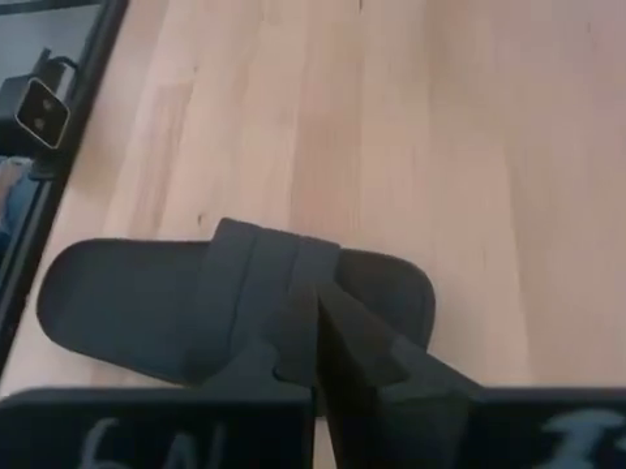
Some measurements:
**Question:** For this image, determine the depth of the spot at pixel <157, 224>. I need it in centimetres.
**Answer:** 31 cm.

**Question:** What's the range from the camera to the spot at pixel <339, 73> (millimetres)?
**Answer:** 337 mm.

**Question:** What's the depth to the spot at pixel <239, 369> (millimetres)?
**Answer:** 61 mm.

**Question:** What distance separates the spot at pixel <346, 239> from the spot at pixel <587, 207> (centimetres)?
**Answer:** 15 cm.

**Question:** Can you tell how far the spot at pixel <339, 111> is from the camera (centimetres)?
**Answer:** 32 cm.

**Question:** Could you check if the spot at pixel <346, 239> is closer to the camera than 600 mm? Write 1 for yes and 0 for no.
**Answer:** 1

